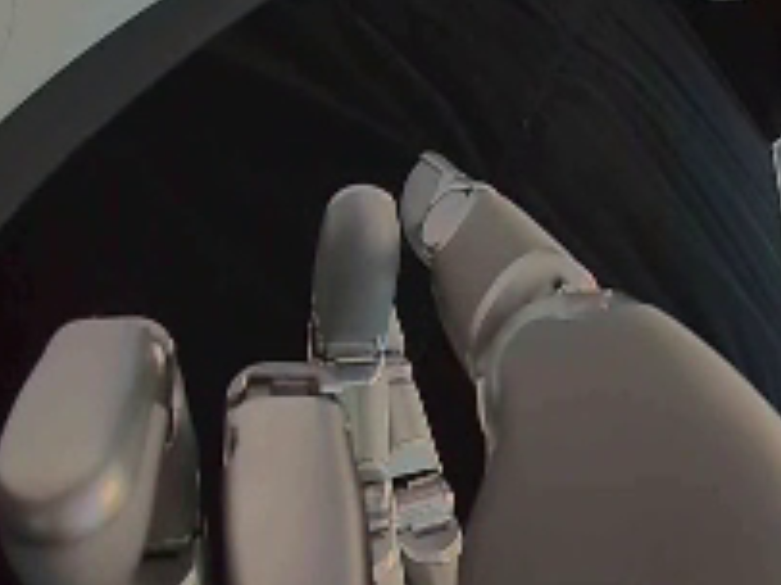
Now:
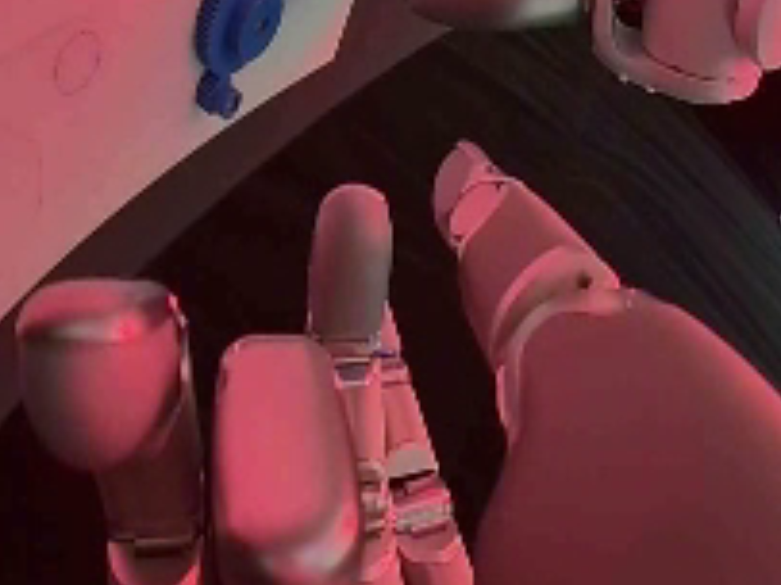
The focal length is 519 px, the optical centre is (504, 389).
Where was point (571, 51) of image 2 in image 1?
out of view
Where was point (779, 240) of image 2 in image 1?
[767, 165]
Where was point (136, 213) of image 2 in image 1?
[108, 54]
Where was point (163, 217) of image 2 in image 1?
[136, 62]
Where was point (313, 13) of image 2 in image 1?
out of view
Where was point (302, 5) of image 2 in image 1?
out of view
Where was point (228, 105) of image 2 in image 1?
out of view
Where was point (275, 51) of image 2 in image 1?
out of view
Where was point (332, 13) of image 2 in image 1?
out of view
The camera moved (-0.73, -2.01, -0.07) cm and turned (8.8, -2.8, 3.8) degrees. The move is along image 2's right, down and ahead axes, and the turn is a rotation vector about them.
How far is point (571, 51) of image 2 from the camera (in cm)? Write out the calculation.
Same point in image 1: out of view, so can't triangulate
Depth by eye ≈ 196.8 cm
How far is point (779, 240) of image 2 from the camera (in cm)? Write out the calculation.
Same point in image 1: (767, 165)
Lens distortion: too large to triangulate
Depth by eye ≈ 248.2 cm
